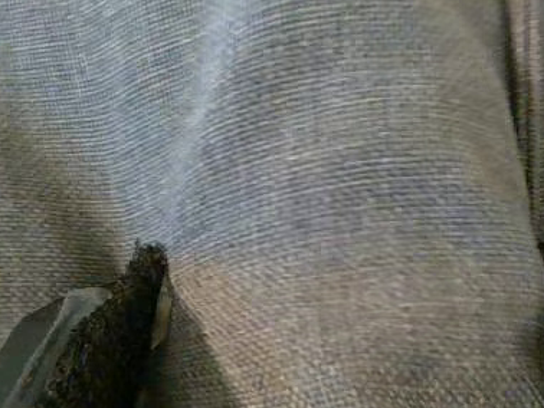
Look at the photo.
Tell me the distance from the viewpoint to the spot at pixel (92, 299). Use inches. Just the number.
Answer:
3.2
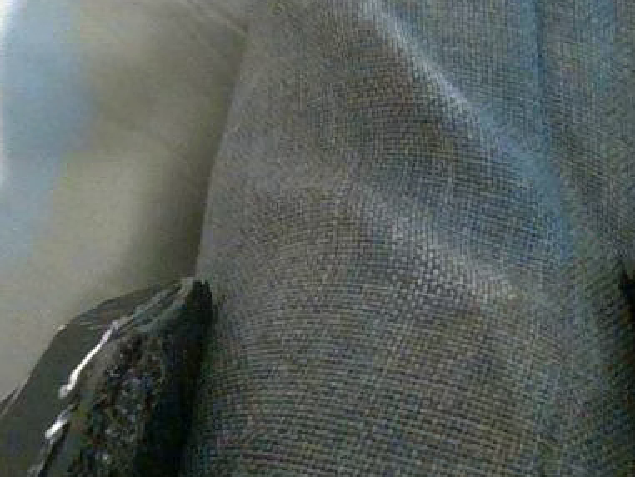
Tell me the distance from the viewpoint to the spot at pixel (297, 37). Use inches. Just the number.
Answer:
4.7
